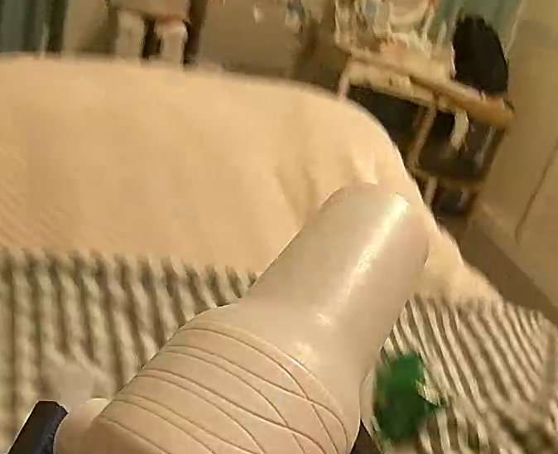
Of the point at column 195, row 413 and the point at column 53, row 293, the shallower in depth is the point at column 195, row 413.
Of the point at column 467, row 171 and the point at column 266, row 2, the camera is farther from the point at column 467, row 171.
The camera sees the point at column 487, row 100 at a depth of 1.80 m.
